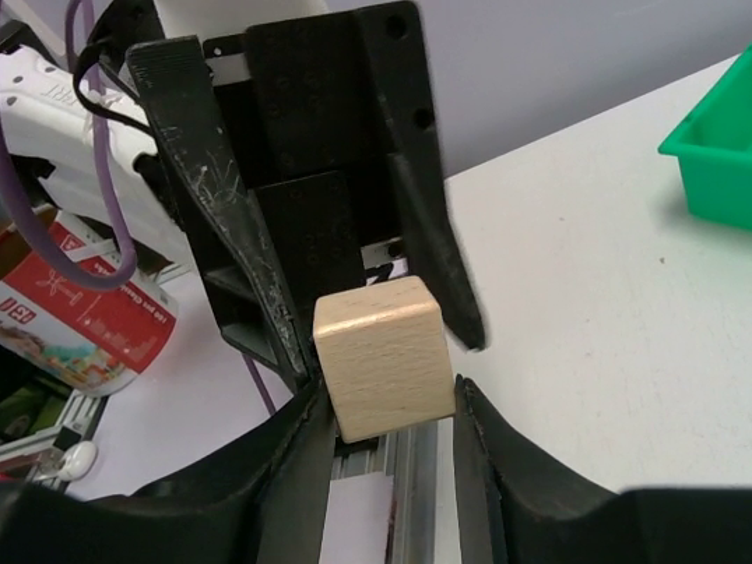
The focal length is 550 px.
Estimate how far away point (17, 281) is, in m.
0.648
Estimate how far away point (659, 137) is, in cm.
54.5
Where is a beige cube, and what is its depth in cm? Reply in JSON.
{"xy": [380, 342], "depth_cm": 12.6}
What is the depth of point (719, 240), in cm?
43.7
